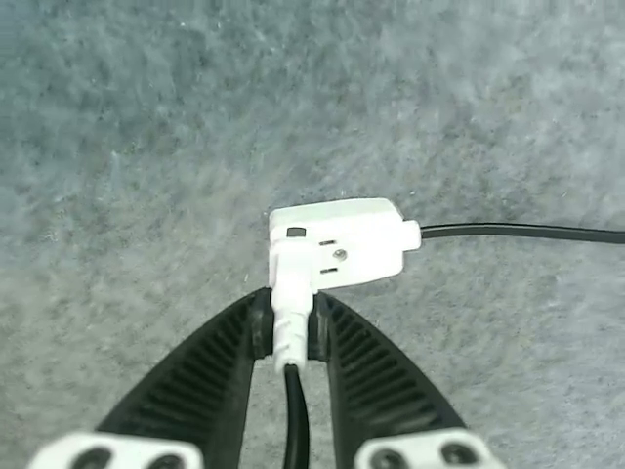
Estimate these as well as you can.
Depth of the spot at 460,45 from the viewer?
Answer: 6.0 in.
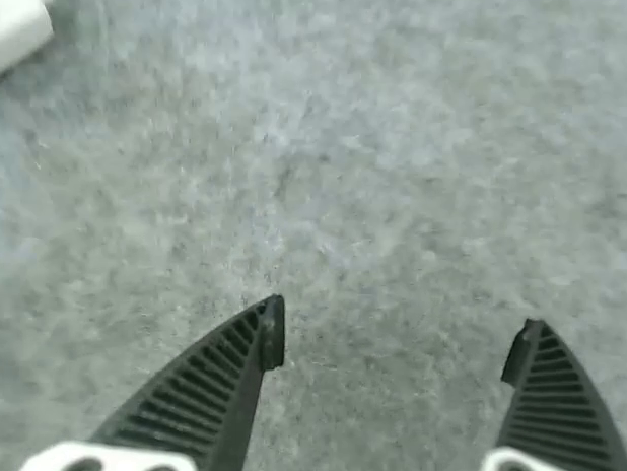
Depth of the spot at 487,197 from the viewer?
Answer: 8.8 in.
